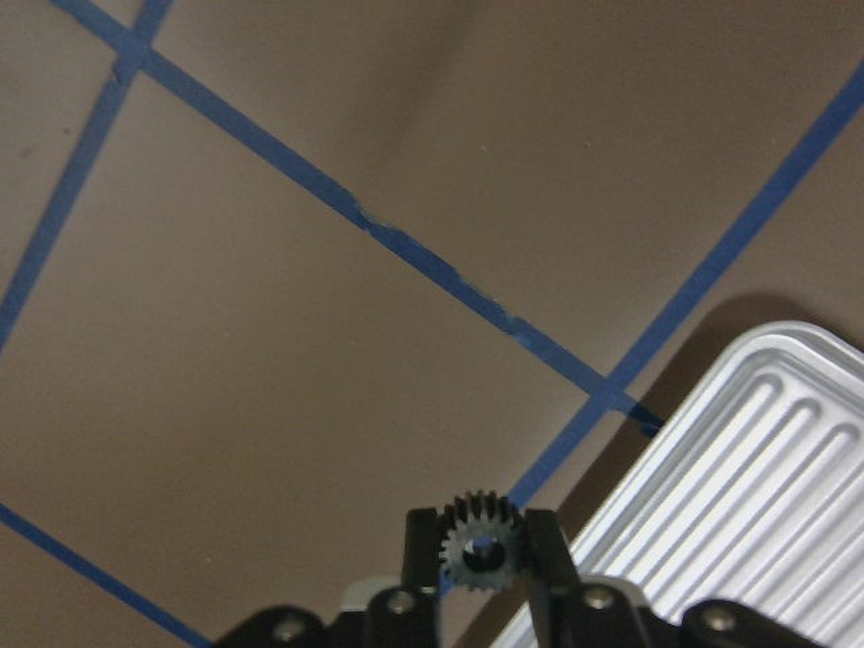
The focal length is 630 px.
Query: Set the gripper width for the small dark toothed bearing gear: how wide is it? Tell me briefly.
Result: About 0.7 in, judging by the image.
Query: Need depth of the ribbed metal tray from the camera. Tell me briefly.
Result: Roughly 10.9 in.
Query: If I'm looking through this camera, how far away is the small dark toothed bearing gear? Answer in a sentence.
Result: It's roughly 5.6 in from the lens.
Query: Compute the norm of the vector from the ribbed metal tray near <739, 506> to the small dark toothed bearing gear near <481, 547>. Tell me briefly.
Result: About 7.3 in.
